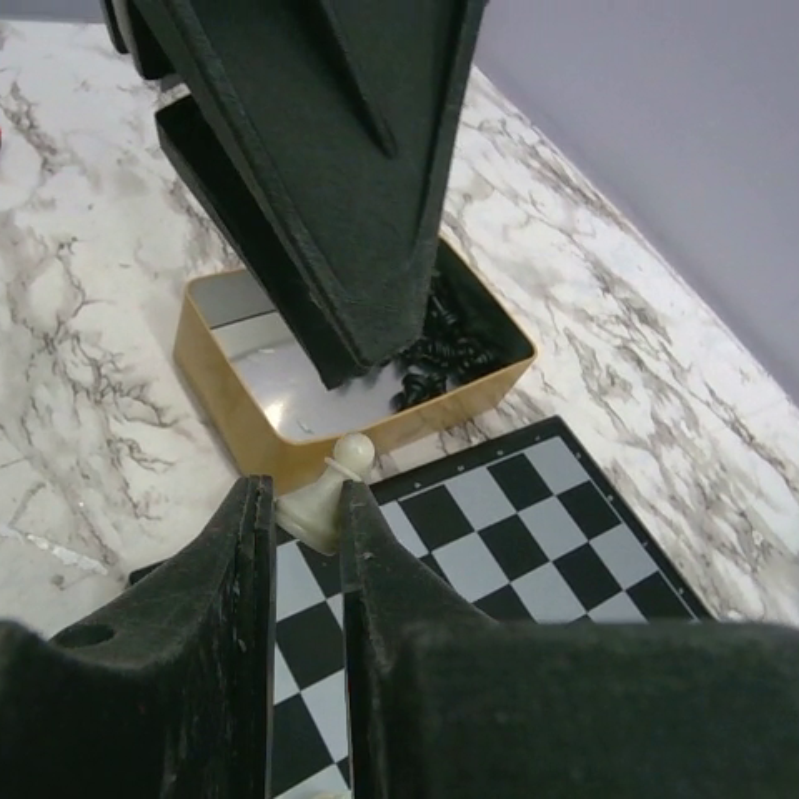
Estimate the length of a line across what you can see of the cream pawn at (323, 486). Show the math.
True size: about 2.4 cm
Edge pixels: (300, 540), (346, 435)
Size in pixels = sqrt((346 - 300)^2 + (540 - 435)^2) = 115 px
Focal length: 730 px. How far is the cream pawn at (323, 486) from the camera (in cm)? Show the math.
Distance = focal length * true size / size in pixels = 730 * 2.4 / 115 = 15.2 cm
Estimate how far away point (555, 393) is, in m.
0.496
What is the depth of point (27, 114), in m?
0.502
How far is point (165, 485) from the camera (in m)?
0.366
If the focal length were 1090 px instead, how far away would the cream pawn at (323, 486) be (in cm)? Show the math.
Distance = focal length * true size / size in pixels = 1090 * 2.4 / 115 = 22.7 cm
